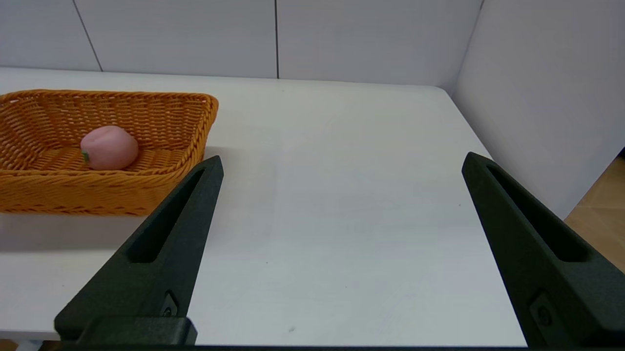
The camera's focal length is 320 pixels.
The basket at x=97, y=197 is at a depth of 0.313 m.
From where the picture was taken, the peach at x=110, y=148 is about 0.383 m away.
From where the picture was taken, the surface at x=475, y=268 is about 0.317 m away.
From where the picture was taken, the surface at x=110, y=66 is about 0.688 m away.
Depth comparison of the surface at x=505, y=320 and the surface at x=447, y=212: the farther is the surface at x=447, y=212.
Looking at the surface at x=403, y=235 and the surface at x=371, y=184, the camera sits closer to the surface at x=403, y=235.
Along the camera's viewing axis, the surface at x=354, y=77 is 0.687 m out.
